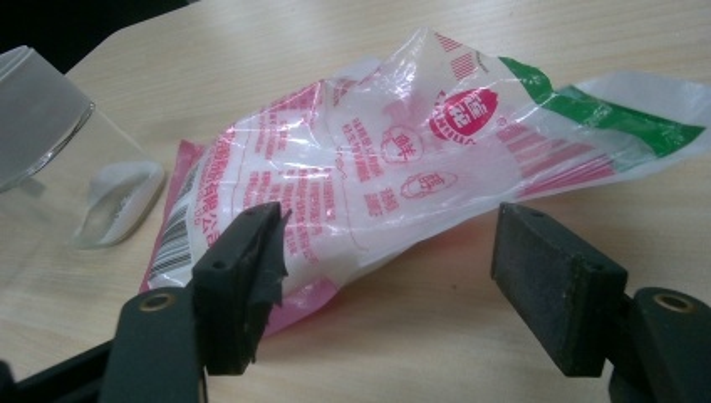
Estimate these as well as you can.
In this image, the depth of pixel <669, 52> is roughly 17.3cm.
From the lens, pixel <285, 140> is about 17.5cm away.
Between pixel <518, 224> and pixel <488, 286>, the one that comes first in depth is pixel <518, 224>.
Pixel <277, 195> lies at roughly 14.1cm from the camera.
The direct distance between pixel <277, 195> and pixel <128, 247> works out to 15.2cm.
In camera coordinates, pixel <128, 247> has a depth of 23.4cm.
